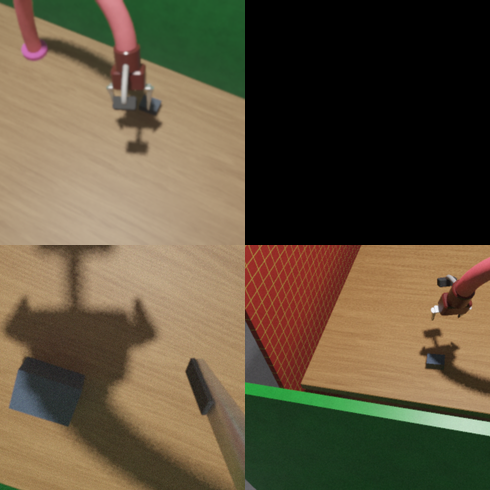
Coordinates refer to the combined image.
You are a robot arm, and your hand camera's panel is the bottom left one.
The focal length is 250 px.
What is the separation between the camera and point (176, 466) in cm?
30.9

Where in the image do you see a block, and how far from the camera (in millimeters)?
(46,390), 226 millimeters

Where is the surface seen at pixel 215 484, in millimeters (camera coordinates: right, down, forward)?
(107, 135, 323)

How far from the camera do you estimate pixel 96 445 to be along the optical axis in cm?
29.3

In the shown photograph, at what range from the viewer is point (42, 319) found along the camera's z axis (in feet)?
0.735

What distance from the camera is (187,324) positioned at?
0.232 m

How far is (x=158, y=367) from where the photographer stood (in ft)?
0.823

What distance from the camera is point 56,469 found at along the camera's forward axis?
30.9 cm

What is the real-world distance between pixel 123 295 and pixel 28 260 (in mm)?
86

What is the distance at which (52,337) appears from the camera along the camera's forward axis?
0.233 meters

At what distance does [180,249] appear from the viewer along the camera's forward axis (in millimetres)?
204

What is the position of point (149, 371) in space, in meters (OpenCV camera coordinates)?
(0.025, 0.003, 0.252)
